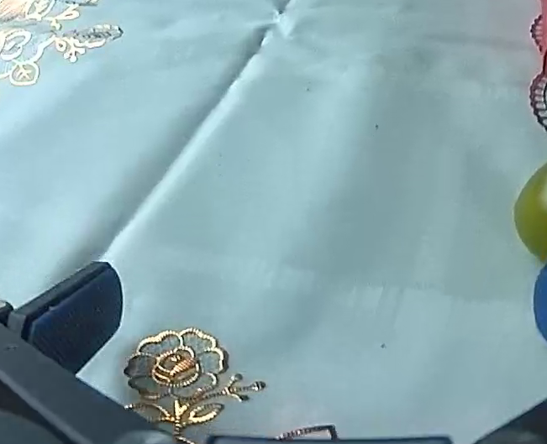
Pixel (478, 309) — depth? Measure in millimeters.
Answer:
162 millimeters or so.
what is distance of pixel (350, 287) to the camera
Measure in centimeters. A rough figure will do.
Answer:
The depth is 17 centimeters.
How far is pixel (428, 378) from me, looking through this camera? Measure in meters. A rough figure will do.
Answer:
About 0.15 meters.
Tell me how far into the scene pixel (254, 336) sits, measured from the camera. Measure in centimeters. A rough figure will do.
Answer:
Estimated at 16 centimeters.
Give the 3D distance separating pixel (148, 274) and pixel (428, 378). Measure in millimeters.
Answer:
Estimated: 84 millimeters.
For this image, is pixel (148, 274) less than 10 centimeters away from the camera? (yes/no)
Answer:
no
